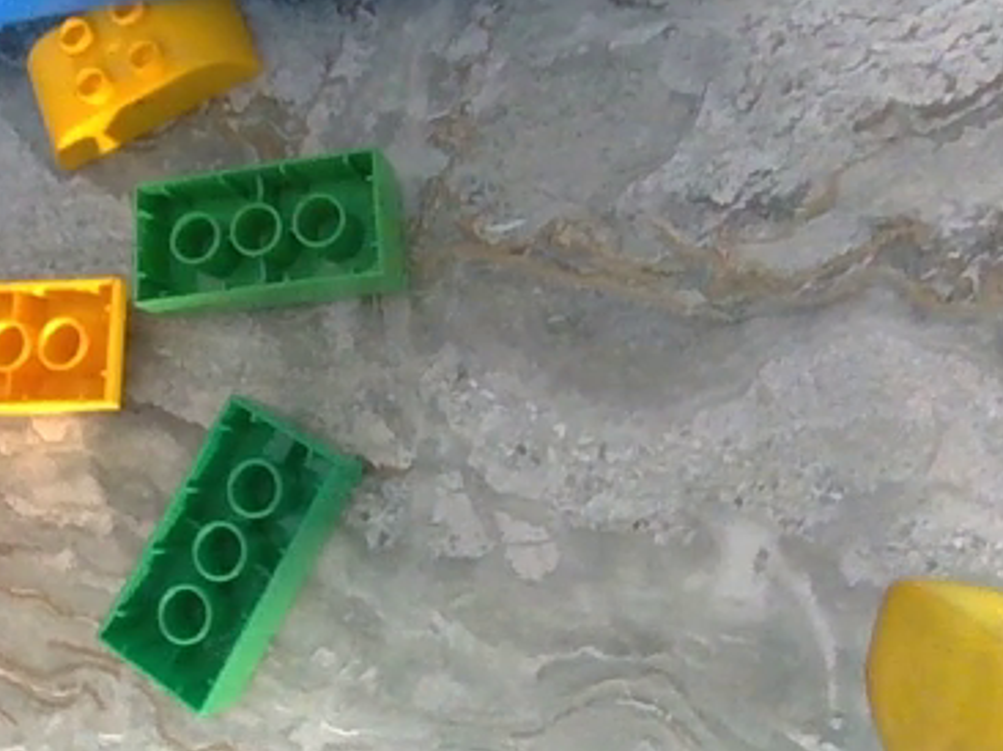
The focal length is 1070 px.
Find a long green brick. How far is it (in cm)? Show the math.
Position in the image: (206, 598)
Endpoints: (162, 522), (294, 595)
Size in pixels = √((294 - 162)² + (595 - 522)²) = 151 px
Real size ≈ 3.5 cm
Distance from the camera = focal length · real size / size in pixels = 1070 · 3.5 / 151 = 24.8 cm
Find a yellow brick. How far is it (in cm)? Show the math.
Position in the image: (127, 69)
Endpoints: (41, 106), (239, 16)
Size in pixels = √((239 - 41)² + (106 - 16)²) = 217 px
Real size ≈ 5.9 cm
Distance from the camera = focal length · real size / size in pixels = 1070 · 5.9 / 217 = 29.1 cm
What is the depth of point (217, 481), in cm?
25.3
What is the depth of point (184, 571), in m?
0.248
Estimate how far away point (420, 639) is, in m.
0.245
